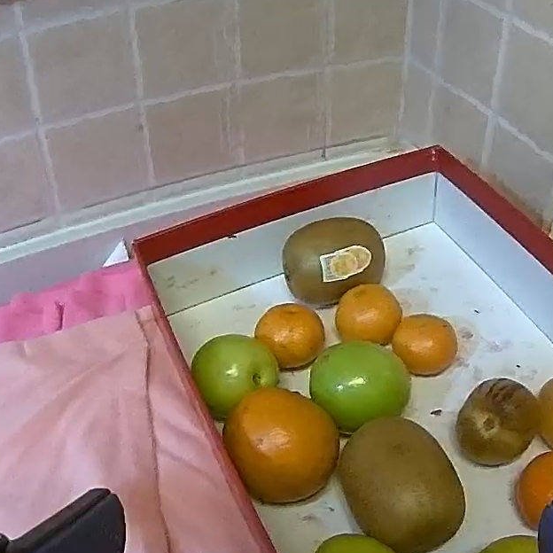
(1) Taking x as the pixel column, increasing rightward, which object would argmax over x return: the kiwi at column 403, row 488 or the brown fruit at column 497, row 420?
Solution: the brown fruit
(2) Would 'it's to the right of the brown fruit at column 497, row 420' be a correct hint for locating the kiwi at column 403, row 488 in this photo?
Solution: no
